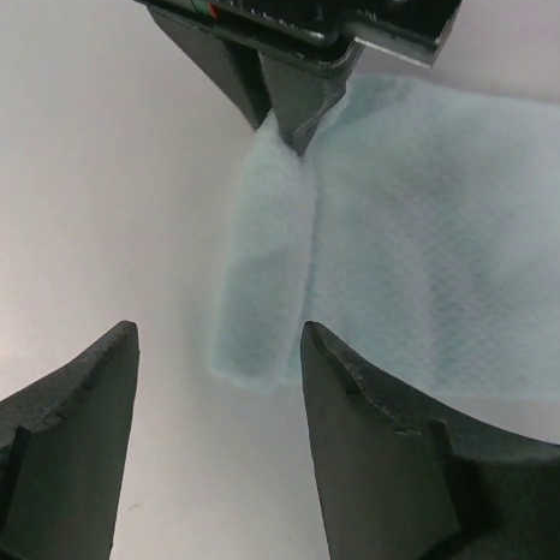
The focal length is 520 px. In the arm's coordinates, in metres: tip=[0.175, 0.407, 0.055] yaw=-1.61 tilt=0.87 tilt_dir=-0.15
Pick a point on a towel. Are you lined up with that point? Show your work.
Towel: at (493, 266)
Where the gripper would land if it went straight down: (204, 311)
Error right in the image ≈ 0.116 m
Error up in the image ≈ 0.017 m
Image right, in the arm's axes = (cos(yaw), sin(yaw)) = (cos(-1.61), sin(-1.61)) = (-0.039, -0.999)
Image up, in the arm's axes = (-sin(yaw), cos(yaw)) = (0.999, -0.039)
Move = error right × image right + error up × image up = 0.116 × (-0.039, -0.999) + 0.017 × (0.999, -0.039) = (0.012, -0.117) m
New position = tip + move = (0.175, 0.407) + (0.012, -0.117) = (0.187, 0.290) m
Length of the move = √(0.012² + (-0.117)²) = 0.118 m
Lined up (within 0.02 m)? 0.118 ≥ 0.02, so no
